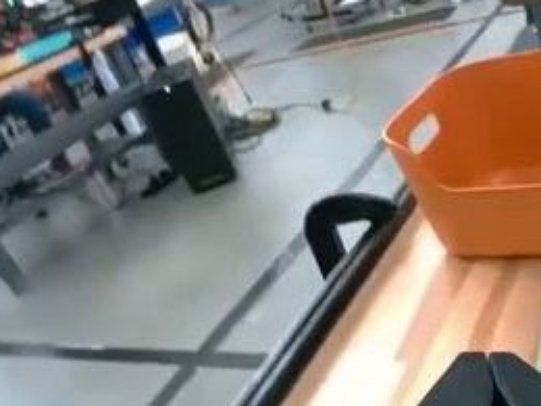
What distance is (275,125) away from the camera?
441.9 centimetres

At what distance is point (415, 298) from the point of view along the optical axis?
1.791 feet

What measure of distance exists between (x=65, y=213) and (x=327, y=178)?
1825 mm

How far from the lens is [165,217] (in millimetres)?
3724

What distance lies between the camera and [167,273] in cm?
308.4

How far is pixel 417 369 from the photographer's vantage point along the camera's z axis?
466mm

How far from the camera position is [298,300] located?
241.8cm

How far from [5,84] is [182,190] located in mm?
968

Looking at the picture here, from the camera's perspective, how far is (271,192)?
11.399 ft

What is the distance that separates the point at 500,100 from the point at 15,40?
3865mm

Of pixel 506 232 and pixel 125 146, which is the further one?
pixel 125 146

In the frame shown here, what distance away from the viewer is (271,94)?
16.783ft

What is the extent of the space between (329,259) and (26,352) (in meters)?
2.508

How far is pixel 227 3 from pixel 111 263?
366.3cm

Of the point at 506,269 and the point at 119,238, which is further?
the point at 119,238

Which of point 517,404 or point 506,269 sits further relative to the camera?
point 506,269

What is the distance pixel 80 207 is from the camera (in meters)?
4.437

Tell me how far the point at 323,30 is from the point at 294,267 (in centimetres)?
365.4

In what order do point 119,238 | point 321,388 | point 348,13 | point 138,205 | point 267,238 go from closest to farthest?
point 321,388 < point 267,238 < point 119,238 < point 138,205 < point 348,13

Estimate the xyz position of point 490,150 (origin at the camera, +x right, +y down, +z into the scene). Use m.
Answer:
(0.218, -0.054, 0.654)

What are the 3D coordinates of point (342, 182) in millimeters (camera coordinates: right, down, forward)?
(346, -98, 3238)

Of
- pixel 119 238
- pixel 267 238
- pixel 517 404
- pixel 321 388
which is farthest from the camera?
pixel 119 238

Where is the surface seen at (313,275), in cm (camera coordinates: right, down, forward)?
(16.2, 27.2, 253.4)
